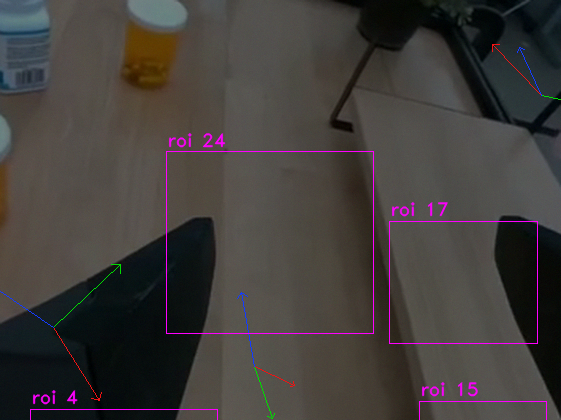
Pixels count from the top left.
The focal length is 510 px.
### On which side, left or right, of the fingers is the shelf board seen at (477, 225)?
Right.

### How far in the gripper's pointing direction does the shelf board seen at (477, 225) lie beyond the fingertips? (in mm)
239 millimetres from the fingertips.

